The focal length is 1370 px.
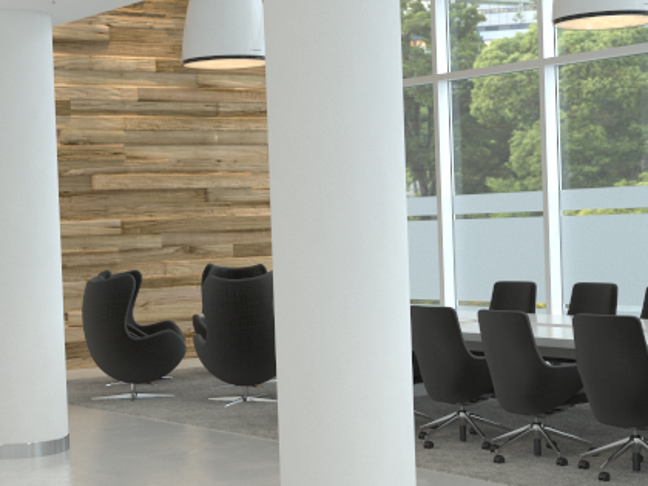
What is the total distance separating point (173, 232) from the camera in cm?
1592

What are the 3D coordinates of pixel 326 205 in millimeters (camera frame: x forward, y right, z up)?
(6318, 10, 170)

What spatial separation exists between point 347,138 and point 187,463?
3454 mm

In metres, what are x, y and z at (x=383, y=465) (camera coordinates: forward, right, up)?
(6.38, 0.28, -1.04)

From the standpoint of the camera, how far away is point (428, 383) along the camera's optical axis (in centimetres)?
934

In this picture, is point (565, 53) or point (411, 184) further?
point (411, 184)

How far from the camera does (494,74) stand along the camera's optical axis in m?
15.4

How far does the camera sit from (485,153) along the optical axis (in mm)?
15533

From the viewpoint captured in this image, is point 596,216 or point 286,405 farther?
point 596,216

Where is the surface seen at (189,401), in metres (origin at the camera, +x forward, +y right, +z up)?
(12.00, -1.19, -1.40)

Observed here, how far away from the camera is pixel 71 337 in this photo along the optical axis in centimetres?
1515

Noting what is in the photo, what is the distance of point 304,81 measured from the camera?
20.8 ft

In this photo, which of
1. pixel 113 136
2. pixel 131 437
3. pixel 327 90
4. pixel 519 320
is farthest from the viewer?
pixel 113 136

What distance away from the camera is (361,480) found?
6340 mm

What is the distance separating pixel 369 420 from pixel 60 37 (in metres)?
9.82

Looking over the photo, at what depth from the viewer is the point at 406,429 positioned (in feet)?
21.3

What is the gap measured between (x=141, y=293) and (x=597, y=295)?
20.1 feet

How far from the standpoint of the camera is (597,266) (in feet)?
47.1

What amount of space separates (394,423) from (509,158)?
918 centimetres

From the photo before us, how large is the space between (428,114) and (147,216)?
3506 mm

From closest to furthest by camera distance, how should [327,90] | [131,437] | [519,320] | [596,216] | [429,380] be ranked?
[327,90] < [519,320] < [429,380] < [131,437] < [596,216]

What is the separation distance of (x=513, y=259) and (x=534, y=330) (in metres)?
5.65

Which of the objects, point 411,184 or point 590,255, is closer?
point 590,255
